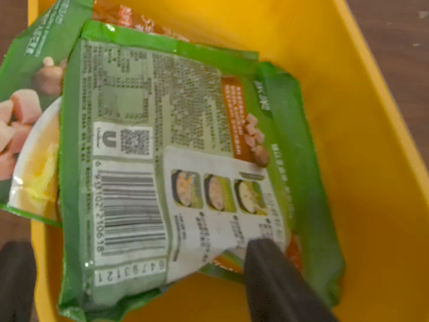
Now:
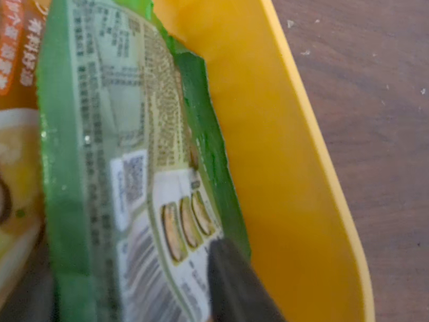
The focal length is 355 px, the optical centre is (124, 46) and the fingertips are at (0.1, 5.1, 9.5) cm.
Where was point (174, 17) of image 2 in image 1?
[275, 27]
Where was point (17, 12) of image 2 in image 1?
[127, 20]
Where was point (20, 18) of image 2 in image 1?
[129, 23]
